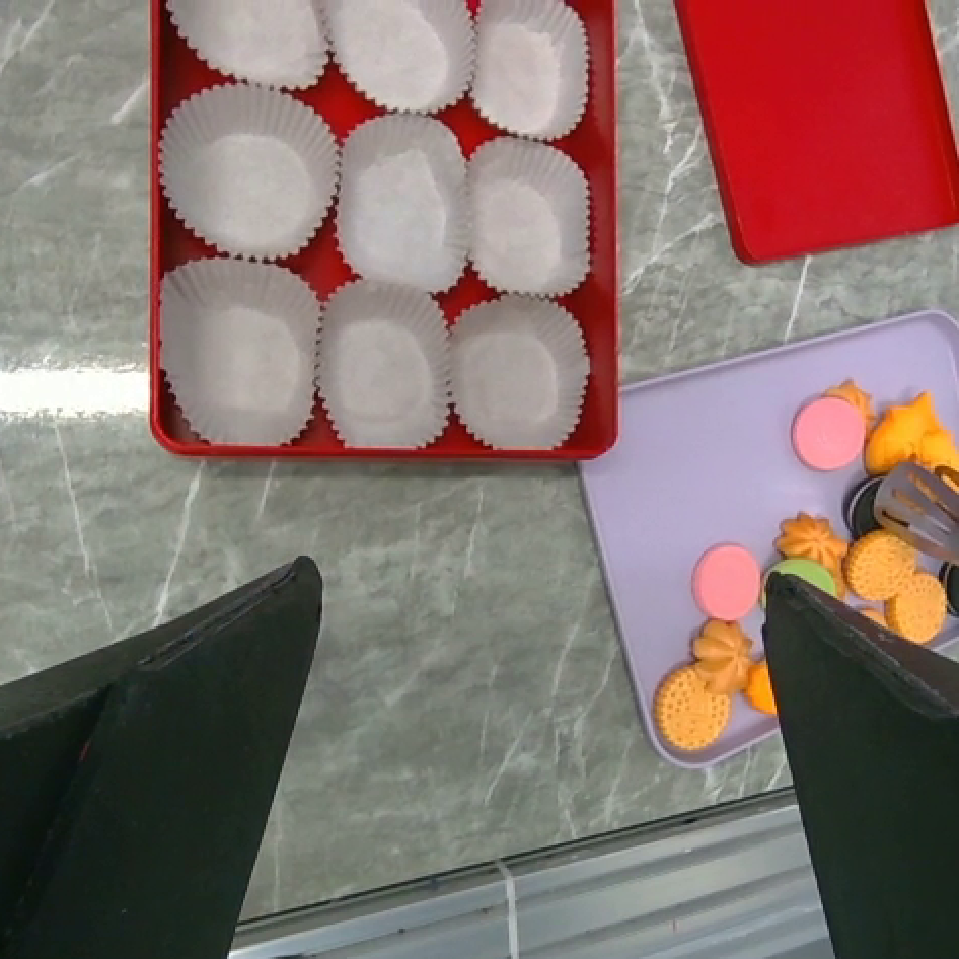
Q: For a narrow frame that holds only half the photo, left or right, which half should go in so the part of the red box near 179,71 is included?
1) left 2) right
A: 1
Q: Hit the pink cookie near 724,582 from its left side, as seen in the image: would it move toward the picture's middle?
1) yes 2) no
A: 2
